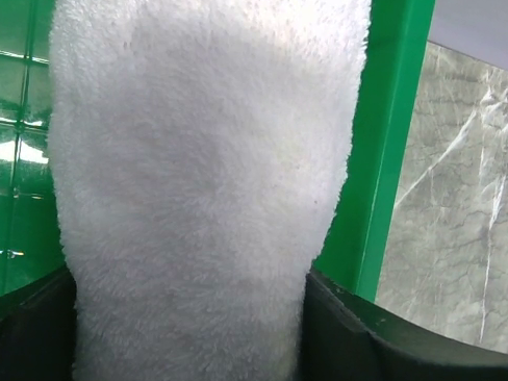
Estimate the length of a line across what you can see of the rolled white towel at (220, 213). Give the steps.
Real size: about 7.4 cm
Edges: (58, 213), (334, 213)
Apparent size = 334 - 58 = 276 px
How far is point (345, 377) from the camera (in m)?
0.09
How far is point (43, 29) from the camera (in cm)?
16.0
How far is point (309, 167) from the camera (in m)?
0.10
